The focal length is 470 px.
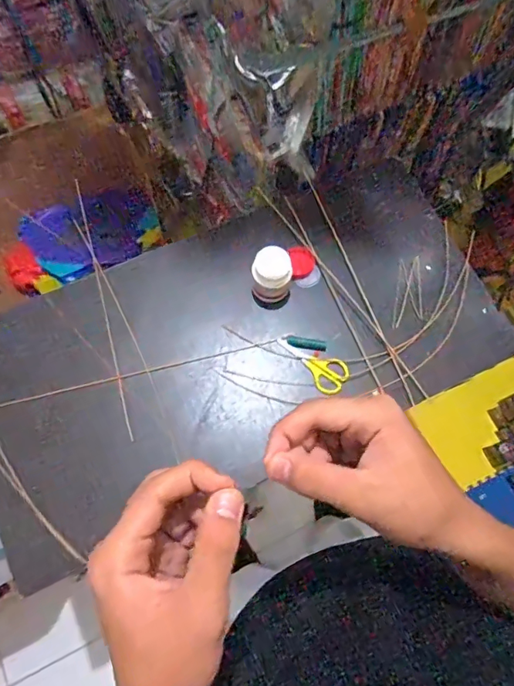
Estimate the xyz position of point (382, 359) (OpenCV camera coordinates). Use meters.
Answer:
(0.187, 0.025, 0.702)

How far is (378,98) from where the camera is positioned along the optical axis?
2.907 ft

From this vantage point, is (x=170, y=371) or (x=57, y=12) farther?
(x=57, y=12)

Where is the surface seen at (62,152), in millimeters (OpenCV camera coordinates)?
(-619, -604, 1493)

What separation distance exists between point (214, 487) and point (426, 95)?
0.96 meters

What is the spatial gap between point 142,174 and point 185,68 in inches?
23.08

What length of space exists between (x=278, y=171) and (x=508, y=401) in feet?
3.08

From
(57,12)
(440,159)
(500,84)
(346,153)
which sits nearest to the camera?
(346,153)

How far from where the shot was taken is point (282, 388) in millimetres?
697

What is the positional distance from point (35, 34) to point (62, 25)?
0.08 m

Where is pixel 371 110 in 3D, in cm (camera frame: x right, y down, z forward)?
(21.9, -44.5, 89.9)

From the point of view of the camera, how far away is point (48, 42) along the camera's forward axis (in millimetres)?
1369

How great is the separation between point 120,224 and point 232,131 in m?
0.58

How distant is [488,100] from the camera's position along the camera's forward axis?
1085 mm

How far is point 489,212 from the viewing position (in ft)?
4.46

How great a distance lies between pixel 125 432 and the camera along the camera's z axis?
667 mm

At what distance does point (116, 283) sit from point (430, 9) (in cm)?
67.7

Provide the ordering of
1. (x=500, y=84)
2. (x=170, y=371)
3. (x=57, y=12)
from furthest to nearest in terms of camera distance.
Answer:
1. (x=57, y=12)
2. (x=500, y=84)
3. (x=170, y=371)

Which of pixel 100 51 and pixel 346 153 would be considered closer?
pixel 346 153

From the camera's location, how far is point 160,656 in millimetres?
238

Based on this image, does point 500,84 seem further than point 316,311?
Yes

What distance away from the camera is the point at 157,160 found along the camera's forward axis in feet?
4.85

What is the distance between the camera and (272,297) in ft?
2.42
